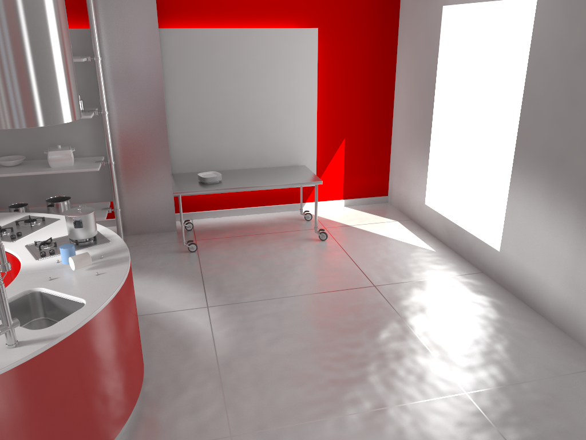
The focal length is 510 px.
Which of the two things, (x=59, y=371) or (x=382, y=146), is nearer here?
(x=59, y=371)

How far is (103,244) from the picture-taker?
10.8 ft

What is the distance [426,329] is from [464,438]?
1129mm

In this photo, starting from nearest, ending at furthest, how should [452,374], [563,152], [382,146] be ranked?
[452,374] < [563,152] < [382,146]

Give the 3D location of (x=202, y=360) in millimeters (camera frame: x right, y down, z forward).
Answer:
(-635, 985, 3573)

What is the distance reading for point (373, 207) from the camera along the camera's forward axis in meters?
6.67

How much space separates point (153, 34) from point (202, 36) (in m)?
0.50

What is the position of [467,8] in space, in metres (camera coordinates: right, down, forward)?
(1.78, -2.16, 5.18)

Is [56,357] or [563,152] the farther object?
[563,152]

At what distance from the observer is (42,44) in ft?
9.36

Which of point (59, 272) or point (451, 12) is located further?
point (451, 12)

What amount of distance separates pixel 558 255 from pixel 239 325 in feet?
8.23

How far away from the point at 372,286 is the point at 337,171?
2.30 meters

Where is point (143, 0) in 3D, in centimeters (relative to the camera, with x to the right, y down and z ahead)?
(-147, -216, 501)

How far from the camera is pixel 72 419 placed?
2.42m

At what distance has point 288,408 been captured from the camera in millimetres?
3106

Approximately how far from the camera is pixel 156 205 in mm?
5728

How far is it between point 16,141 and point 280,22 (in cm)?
310

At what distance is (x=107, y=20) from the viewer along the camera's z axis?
4992mm

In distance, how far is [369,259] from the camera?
5.14 meters

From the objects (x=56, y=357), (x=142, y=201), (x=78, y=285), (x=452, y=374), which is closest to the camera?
(x=56, y=357)

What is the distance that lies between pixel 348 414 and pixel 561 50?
116 inches

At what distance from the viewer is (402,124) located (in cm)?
622
